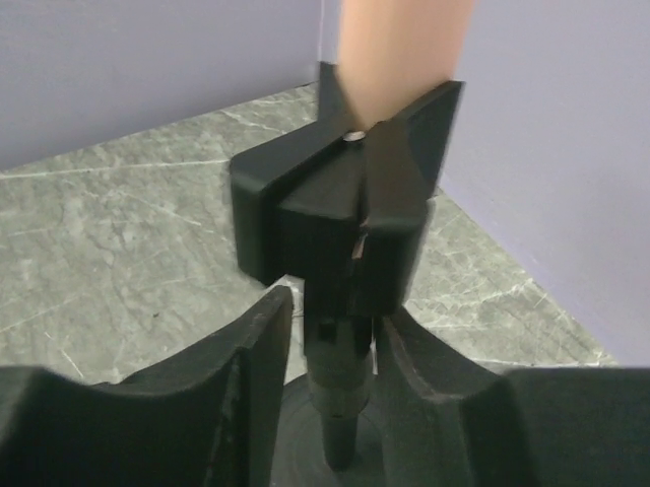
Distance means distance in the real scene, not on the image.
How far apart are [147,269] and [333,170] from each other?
29.9cm

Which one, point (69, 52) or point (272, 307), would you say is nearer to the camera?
point (272, 307)

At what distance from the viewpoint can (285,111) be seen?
49.5 centimetres

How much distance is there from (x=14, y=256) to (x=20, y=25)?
0.204m

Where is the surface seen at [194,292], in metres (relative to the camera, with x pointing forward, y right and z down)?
(0.340, -0.099, 0.037)

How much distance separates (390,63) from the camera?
0.351 ft

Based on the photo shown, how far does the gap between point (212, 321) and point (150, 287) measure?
0.197 feet

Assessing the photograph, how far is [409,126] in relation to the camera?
4.21 inches

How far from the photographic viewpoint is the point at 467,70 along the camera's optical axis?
338 millimetres

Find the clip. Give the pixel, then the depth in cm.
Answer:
(345, 218), 8.3 cm

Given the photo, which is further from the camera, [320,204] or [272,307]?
[272,307]

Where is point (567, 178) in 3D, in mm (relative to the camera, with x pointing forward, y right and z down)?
(292, 166, -45)

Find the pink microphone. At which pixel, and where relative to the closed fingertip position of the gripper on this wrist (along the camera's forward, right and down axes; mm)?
(401, 56), offset (-43, 17, -64)

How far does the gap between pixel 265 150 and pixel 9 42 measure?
1.431ft

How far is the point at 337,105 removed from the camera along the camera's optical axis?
0.372 feet

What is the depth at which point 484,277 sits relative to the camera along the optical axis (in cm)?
34.4

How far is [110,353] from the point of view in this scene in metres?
0.309

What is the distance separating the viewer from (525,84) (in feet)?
0.966
